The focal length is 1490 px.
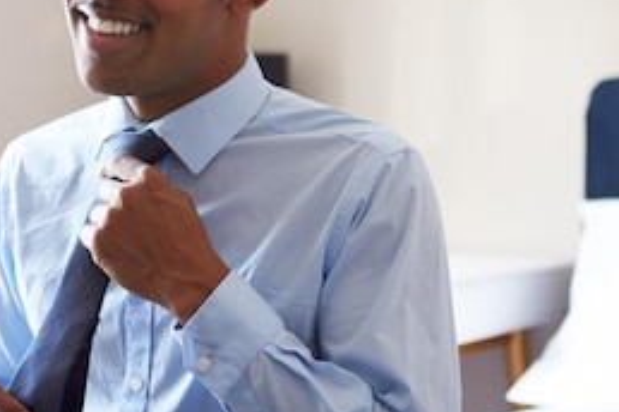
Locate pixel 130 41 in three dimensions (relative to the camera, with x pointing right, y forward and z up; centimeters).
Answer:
(-18, 145, 16)

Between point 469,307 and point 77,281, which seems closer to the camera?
point 77,281

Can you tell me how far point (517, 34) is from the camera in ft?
11.7

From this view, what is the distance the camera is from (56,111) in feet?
12.1

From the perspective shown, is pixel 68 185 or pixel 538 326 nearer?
pixel 68 185

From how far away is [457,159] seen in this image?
145 inches

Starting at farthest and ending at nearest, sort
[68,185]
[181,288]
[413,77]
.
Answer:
[413,77]
[68,185]
[181,288]

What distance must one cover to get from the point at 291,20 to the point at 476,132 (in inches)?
24.8

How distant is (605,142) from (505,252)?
403 mm

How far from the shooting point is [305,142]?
150 cm

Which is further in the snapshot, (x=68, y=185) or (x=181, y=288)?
(x=68, y=185)

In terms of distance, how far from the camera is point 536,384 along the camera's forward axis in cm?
308

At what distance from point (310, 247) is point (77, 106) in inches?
94.7

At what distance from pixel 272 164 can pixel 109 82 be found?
7.2 inches

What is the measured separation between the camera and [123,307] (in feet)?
4.91

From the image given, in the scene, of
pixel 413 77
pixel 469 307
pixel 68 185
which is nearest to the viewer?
pixel 68 185

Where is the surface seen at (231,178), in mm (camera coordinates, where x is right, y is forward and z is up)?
(-79, 1506, 28)

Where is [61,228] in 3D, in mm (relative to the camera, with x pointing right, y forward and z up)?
(-266, 1595, -24)

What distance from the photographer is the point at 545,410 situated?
9.58 feet

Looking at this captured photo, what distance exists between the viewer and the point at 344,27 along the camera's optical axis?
3.86m

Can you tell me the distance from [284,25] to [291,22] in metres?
0.02

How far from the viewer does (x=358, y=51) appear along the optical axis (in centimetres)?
384
